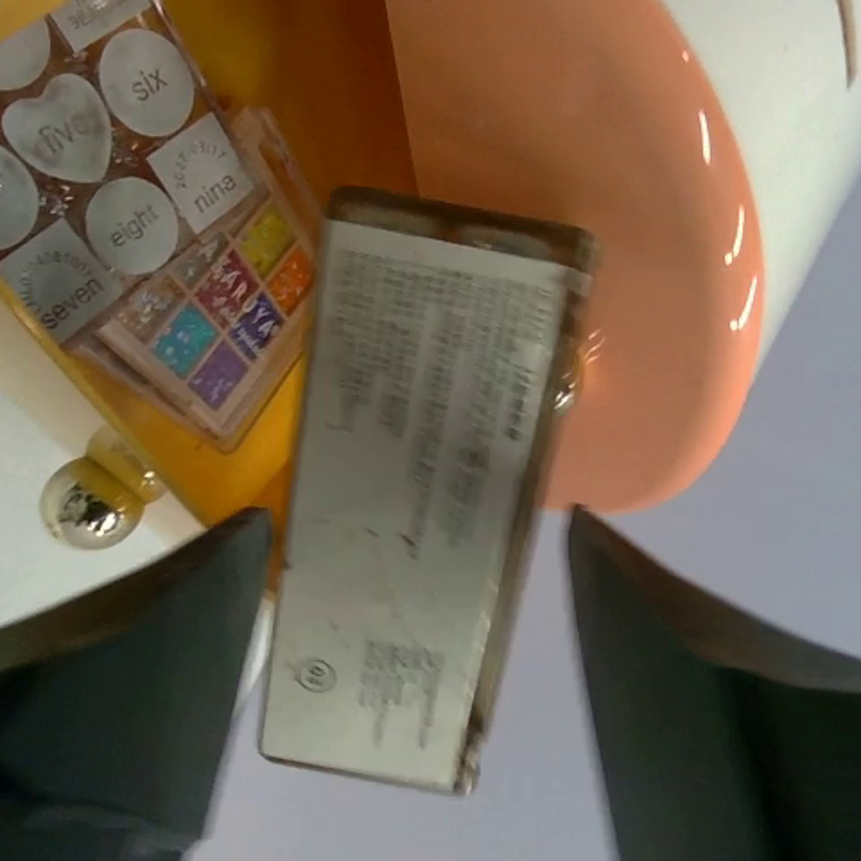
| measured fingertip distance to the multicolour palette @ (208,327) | 9.0 cm |
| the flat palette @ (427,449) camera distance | 13.1 cm |
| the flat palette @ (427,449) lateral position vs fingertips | right by 0.3 cm |
